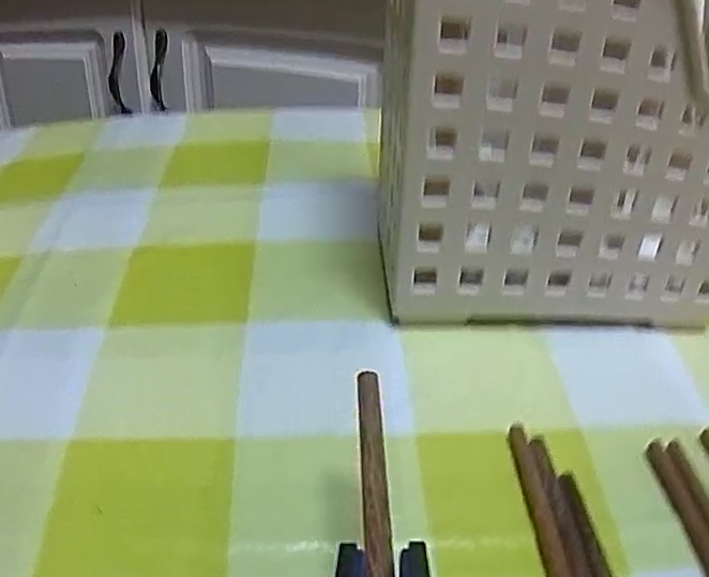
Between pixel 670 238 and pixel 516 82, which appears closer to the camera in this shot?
pixel 516 82

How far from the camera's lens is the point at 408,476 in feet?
0.635

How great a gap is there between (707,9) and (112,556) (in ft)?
1.008

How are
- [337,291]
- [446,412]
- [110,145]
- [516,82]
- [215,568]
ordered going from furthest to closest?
[110,145]
[337,291]
[446,412]
[516,82]
[215,568]

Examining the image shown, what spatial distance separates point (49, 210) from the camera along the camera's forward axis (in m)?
0.325

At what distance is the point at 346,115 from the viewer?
42.9 centimetres

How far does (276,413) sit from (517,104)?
126 mm

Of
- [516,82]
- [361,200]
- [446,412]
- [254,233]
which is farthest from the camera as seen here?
[361,200]

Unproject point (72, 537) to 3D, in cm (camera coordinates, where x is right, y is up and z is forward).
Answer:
(-8.3, -6.9, 17.0)

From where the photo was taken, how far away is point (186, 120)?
422mm

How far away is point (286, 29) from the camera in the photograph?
656 mm

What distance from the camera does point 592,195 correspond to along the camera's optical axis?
21.9cm

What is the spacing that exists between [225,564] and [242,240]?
0.166 metres

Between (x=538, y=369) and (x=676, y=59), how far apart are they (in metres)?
0.121

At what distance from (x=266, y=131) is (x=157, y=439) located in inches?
9.78

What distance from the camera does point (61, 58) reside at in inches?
31.34

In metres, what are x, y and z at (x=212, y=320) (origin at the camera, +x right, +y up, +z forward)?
(-0.055, -0.011, 0.252)

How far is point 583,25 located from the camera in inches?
7.14

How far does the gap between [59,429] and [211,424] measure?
0.176 ft

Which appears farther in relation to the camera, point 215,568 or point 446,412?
point 446,412

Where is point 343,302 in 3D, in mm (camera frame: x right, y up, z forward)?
(-4, -6, 263)

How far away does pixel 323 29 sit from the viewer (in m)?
0.639

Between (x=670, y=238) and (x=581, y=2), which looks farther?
(x=670, y=238)
